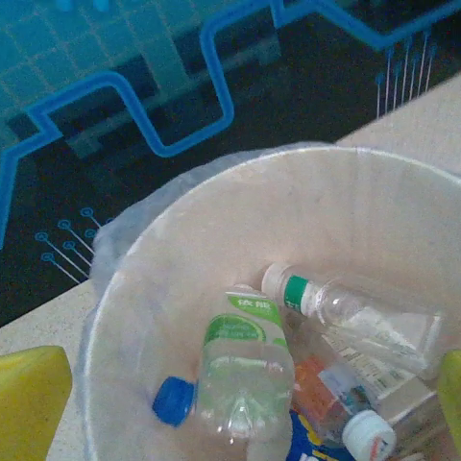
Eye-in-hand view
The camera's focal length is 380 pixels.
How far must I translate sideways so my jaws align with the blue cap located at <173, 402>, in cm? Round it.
5 cm to the left
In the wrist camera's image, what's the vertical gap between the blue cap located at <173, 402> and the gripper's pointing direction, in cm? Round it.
15 cm down
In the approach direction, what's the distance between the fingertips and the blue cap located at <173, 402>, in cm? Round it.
10 cm
